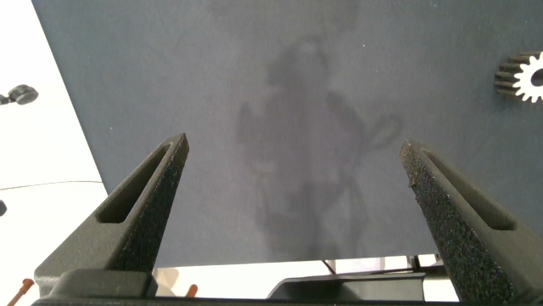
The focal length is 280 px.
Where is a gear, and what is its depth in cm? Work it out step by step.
Position in the image: (519, 76)
Edge pixels: (518, 56), (518, 99)
Apparent size = 99 - 56 = 43 px
Actual size ≈ 4.0 cm
Distance from the camera = focal length · actual size / apparent size = 280 · 4.0 / 43 = 26.0 cm
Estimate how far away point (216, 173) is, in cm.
32.8
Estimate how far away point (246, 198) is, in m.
0.337
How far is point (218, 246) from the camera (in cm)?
36.5
